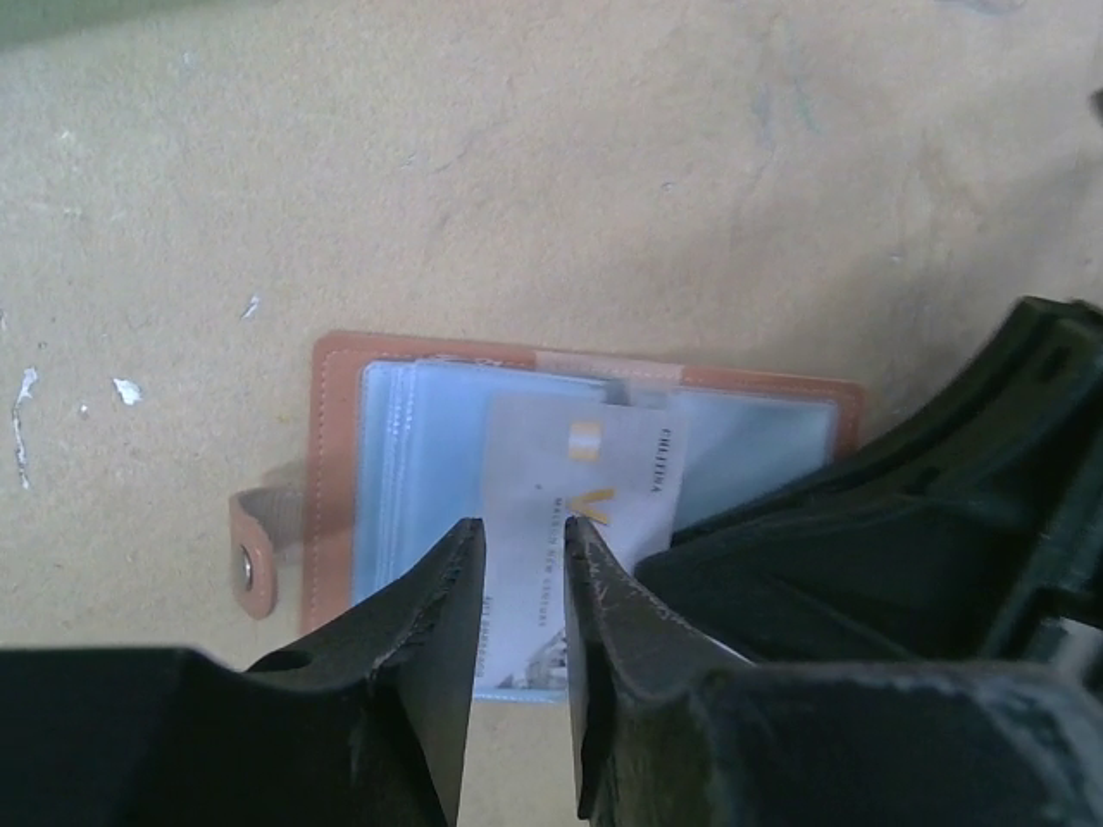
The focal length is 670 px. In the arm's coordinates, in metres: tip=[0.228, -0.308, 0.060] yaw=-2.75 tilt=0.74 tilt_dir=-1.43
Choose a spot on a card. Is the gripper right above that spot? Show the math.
Card: pixel (578, 498)
Spot straight below the gripper: (501, 498)
Gap right in the picture: about 0.021 m
Gap up in the picture: about -0.001 m
Picture right, in the arm's axes = (cos(yaw), sin(yaw)) = (cos(-2.75), sin(-2.75)) = (-0.924, -0.382)
Picture up, in the arm's axes = (-sin(yaw), cos(yaw)) = (0.382, -0.924)
Move = gap right * picture right + gap up * picture up = 0.021 * (-0.924, -0.382) + (-0.001) * (0.382, -0.924) = (-0.020, -0.007) m
Goal = tip + move = (0.228, -0.308) + (-0.020, -0.007) = (0.208, -0.315) m
Distance to move = sqrt((-0.020)^2 + (-0.007)^2) = 0.021 m
Lined up (within 0.02 m)? 0.021 >= 0.02, so no
